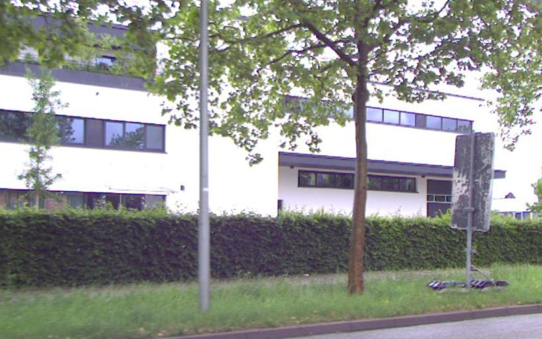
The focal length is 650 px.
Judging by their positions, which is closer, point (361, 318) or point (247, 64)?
point (361, 318)

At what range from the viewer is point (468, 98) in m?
44.3

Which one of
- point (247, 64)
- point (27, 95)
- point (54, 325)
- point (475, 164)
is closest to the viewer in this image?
point (54, 325)

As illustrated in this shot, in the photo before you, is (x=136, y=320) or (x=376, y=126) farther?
(x=376, y=126)

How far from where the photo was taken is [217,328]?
30.7ft

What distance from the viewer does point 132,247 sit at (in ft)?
50.0

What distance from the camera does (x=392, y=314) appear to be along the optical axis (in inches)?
443

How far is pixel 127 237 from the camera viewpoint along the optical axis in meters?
15.2

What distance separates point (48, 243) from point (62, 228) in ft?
1.49

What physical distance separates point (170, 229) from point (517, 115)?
12.4m

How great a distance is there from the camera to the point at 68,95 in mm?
29650

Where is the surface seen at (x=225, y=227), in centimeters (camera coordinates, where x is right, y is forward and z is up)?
(-120, 1673, -146)

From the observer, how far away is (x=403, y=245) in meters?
20.3

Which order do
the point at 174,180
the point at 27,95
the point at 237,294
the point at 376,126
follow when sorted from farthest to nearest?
the point at 376,126 → the point at 174,180 → the point at 27,95 → the point at 237,294

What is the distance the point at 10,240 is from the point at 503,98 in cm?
1472

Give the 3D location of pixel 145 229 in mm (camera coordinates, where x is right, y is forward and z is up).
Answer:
(-3006, 15375, -1369)

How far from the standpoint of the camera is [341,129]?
38271mm

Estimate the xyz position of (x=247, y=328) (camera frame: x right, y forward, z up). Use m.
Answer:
(-0.36, 9.62, -2.27)

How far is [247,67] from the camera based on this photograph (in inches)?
494

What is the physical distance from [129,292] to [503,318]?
650cm

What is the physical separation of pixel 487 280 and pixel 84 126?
21199 mm

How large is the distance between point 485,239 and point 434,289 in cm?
1022

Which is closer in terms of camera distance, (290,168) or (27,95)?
(27,95)
